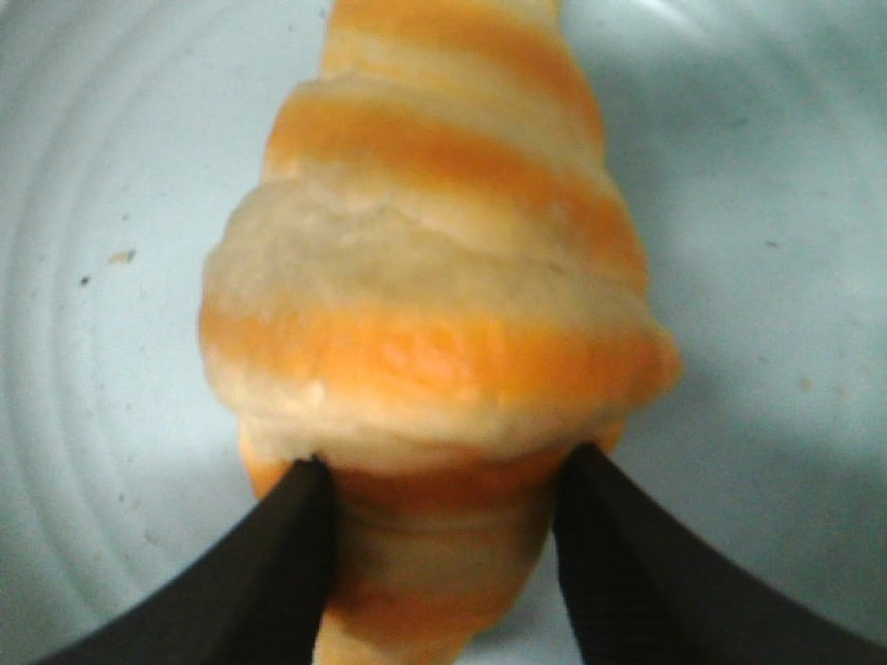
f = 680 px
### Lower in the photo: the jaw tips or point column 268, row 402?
the jaw tips

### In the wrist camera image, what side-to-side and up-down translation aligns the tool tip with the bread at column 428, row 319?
left 0.00 m; up 0.04 m

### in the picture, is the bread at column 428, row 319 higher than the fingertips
yes

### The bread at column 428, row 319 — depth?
about 0.09 m

